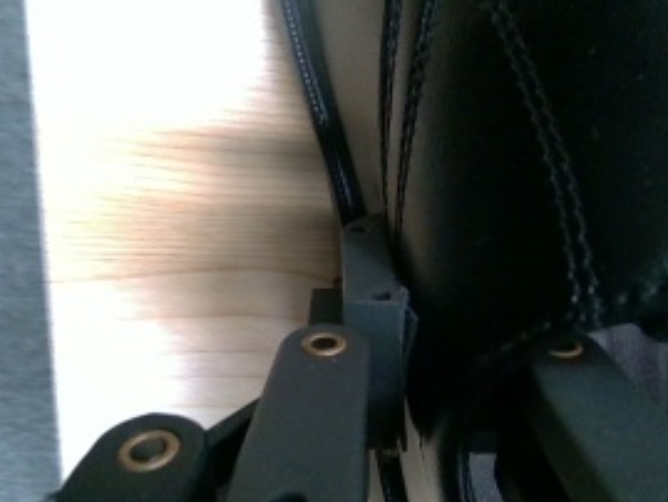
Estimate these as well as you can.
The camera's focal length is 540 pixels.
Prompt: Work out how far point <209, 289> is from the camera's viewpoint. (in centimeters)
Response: 15.1 cm

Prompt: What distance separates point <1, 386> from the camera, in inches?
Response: 29.8 in

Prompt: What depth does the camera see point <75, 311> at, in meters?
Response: 0.144 m

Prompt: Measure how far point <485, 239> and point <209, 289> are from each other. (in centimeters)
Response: 9.8 cm

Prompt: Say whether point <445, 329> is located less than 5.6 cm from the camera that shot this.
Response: Nope

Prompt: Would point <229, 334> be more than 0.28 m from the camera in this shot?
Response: Nope

